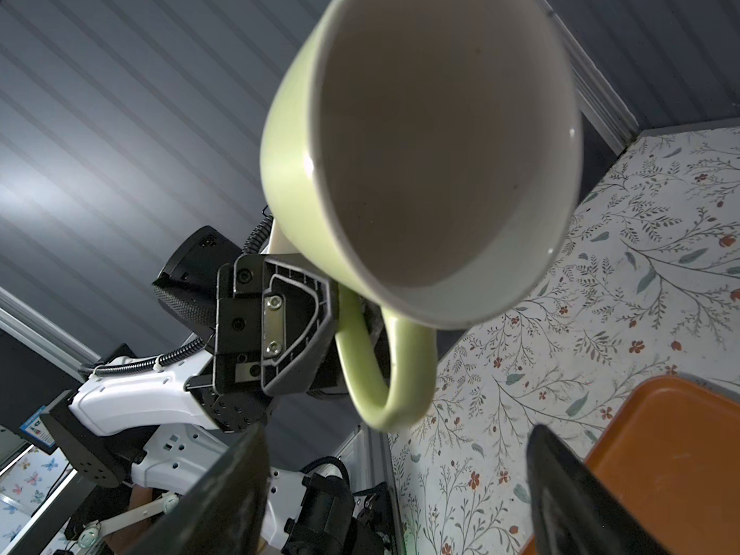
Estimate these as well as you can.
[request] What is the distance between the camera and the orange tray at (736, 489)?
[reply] 26.4 centimeters
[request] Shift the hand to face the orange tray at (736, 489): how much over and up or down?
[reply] 25.3 centimeters right; 18.6 centimeters down
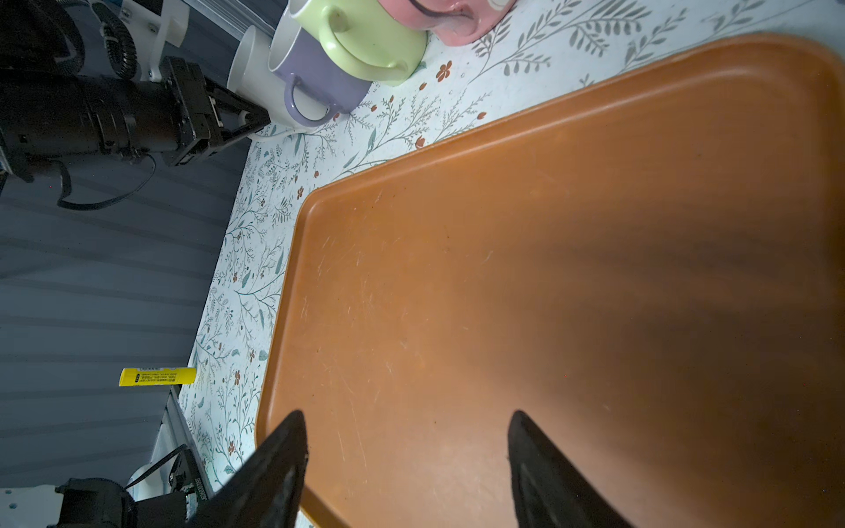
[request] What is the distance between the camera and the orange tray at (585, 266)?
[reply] 14.5 centimeters
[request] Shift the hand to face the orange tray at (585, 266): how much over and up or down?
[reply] 8.9 centimeters right; 1.8 centimeters up
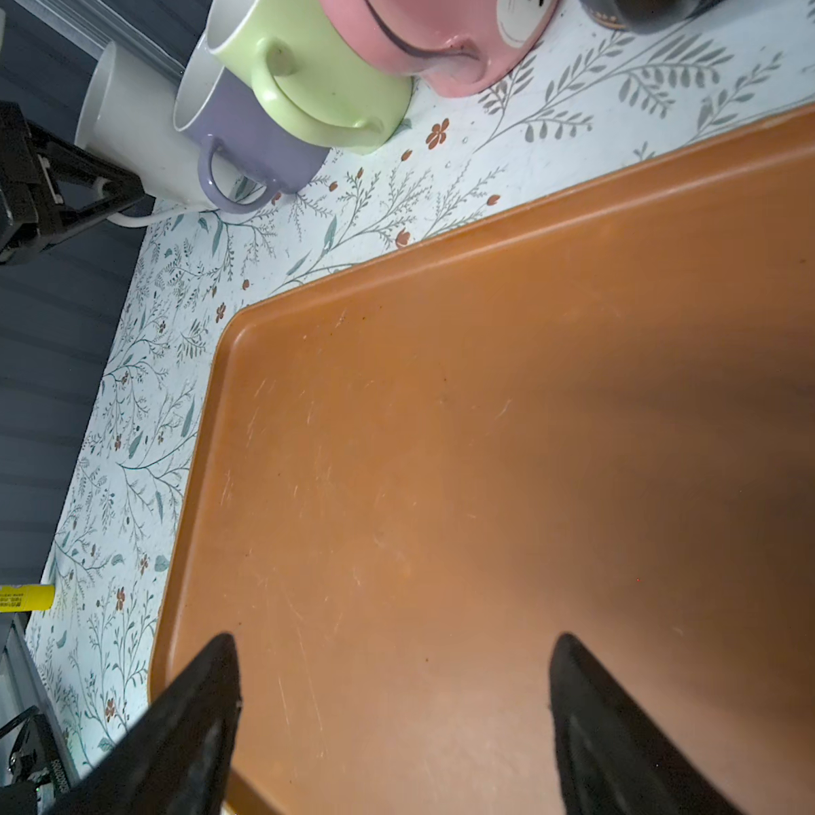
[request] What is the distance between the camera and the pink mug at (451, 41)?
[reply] 21.2 centimeters
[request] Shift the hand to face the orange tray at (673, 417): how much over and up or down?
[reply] 9.2 centimeters right; 1.6 centimeters up
